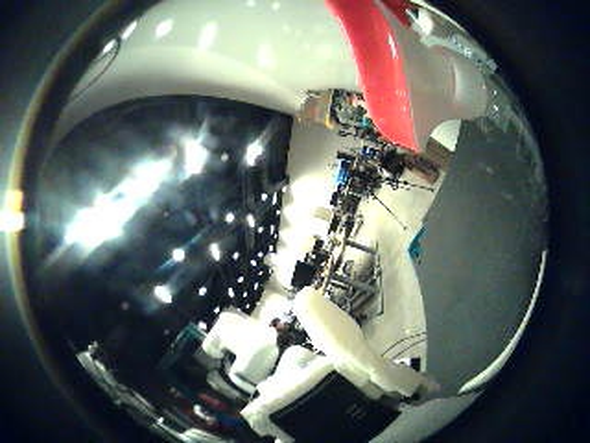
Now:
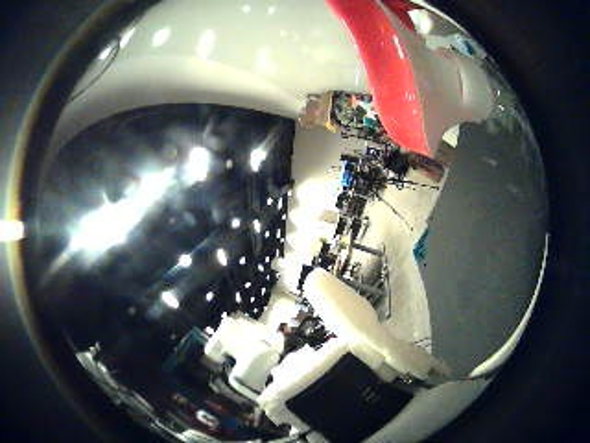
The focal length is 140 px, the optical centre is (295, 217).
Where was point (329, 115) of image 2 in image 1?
[328, 113]
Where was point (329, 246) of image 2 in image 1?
[322, 242]
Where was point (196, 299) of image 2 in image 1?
[189, 294]
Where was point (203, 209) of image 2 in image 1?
[198, 203]
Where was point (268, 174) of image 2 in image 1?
[263, 169]
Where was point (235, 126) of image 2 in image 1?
[232, 120]
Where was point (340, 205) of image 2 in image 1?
[334, 203]
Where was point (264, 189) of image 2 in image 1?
[259, 184]
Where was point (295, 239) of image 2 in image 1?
[289, 235]
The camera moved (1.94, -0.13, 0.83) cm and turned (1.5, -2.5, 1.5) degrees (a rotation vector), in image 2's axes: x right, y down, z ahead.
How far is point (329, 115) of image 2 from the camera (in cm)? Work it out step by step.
In image 1: (328, 113)
Lens distortion: too large to triangulate
Estimated depth ~ 142.2 cm
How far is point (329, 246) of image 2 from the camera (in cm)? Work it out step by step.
In image 1: (322, 242)
Lens distortion: small
Without the rotation = (322, 242) rotated by (-1.5, 2.5, -1.5) degrees = (329, 245)
Parallax in y = 245 - 246 = -1 px, too small to triangulate
Estimated depth ~ 519.6 cm
